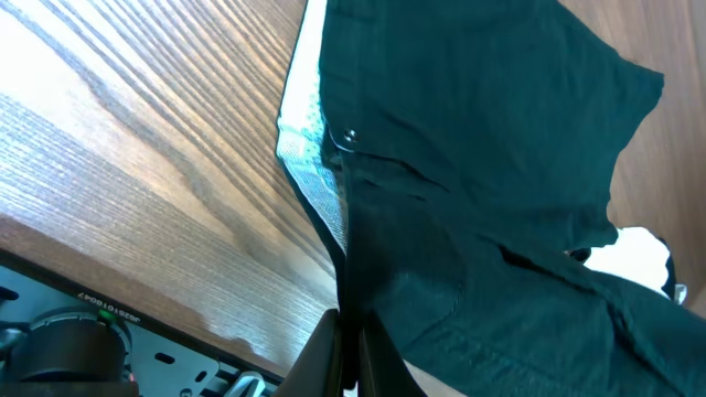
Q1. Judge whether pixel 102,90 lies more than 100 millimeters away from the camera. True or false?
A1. true

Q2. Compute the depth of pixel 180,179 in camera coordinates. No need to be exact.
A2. Approximately 268 millimeters.

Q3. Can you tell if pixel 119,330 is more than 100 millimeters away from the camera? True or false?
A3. true

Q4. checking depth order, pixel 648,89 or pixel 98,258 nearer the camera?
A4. Pixel 98,258, it seems.

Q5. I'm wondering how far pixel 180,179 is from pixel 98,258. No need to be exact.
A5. Just about 81 millimeters.

